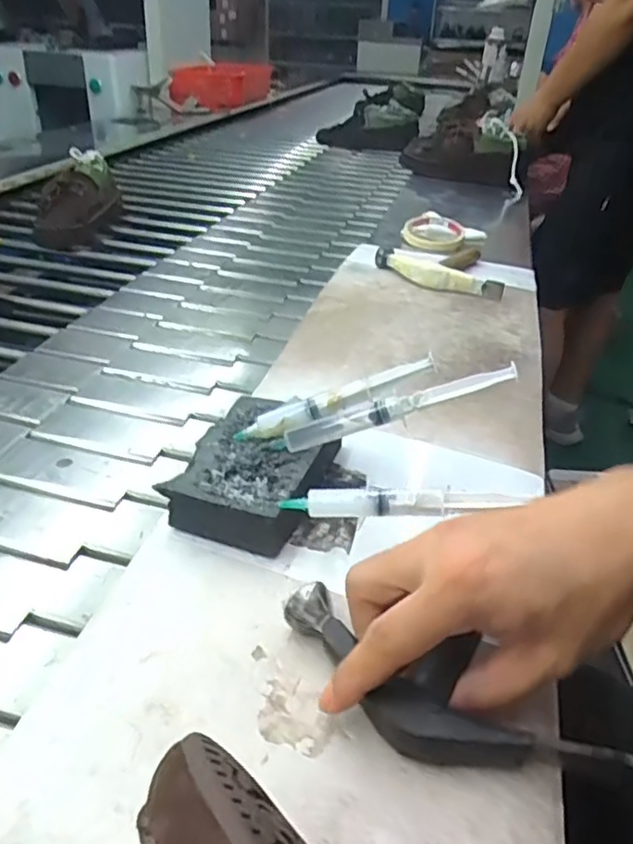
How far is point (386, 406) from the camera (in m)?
0.425
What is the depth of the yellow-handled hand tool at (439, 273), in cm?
82.9
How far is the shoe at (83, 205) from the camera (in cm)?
111.5
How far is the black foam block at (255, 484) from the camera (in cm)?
44.7
